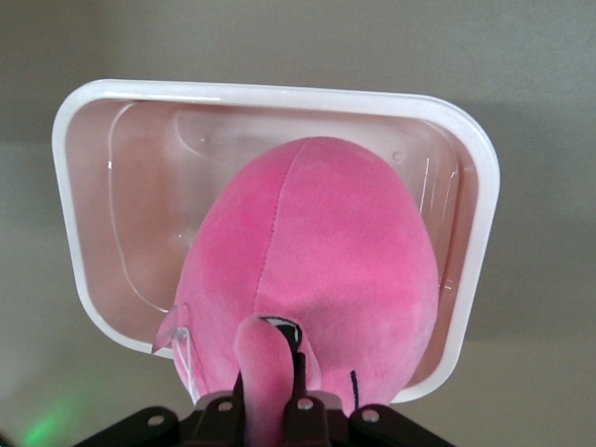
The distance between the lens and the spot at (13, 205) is 52 centimeters.
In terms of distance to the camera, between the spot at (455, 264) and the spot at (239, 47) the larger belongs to the spot at (239, 47).
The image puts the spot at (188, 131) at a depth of 42 centimeters.
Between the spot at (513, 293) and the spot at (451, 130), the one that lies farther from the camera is the spot at (513, 293).
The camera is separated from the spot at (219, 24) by 38 centimeters.
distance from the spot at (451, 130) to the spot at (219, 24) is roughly 26 centimeters
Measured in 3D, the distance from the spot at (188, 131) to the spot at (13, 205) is 29 centimeters.
